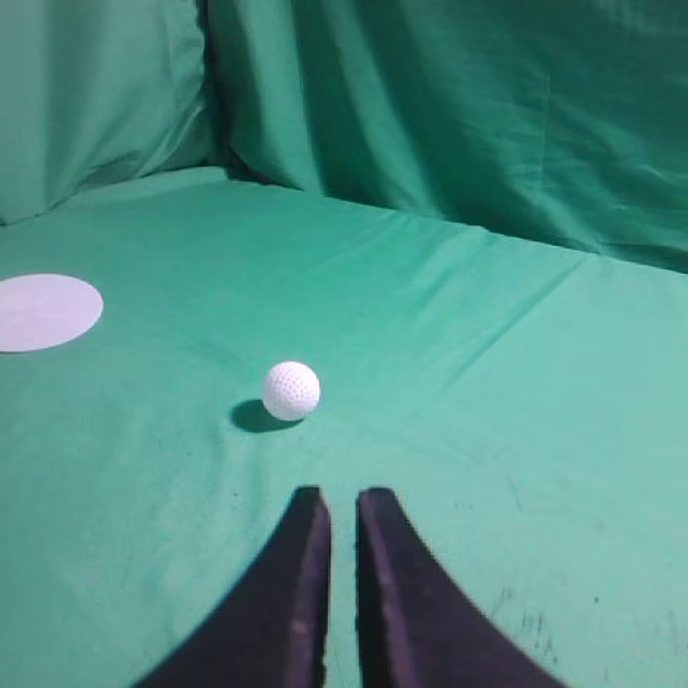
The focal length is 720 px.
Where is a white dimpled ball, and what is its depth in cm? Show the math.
Position in the image: (292, 387)
Opposite edges: (291, 362), (291, 420)
Size in pixels = 420 - 362 = 58 px
Real size: about 3.9 cm
Distance = focal length * real size / size in pixels = 720 * 3.9 / 58 = 48.4 cm
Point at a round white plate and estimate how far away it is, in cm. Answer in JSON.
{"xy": [25, 313], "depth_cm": 63.8}
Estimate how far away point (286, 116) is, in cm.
92.8
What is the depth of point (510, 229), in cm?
80.8
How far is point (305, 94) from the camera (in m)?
0.913
